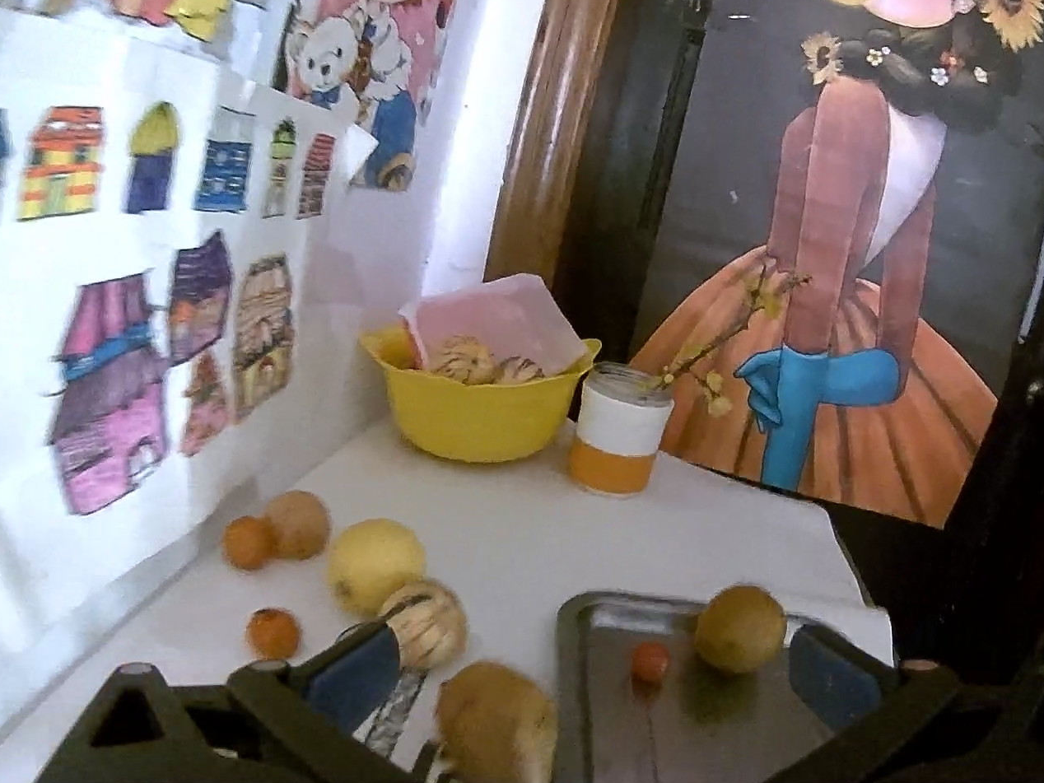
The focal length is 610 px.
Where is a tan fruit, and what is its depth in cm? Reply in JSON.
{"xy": [495, 721], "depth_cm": 23.4}
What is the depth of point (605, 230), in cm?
81.1
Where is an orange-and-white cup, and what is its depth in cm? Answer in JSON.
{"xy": [622, 405], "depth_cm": 52.2}
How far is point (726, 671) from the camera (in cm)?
34.6
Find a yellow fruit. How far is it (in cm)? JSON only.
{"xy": [742, 624], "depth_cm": 34.2}
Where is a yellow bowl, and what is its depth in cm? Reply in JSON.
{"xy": [472, 424], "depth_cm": 50.5}
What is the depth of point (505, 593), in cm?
39.5
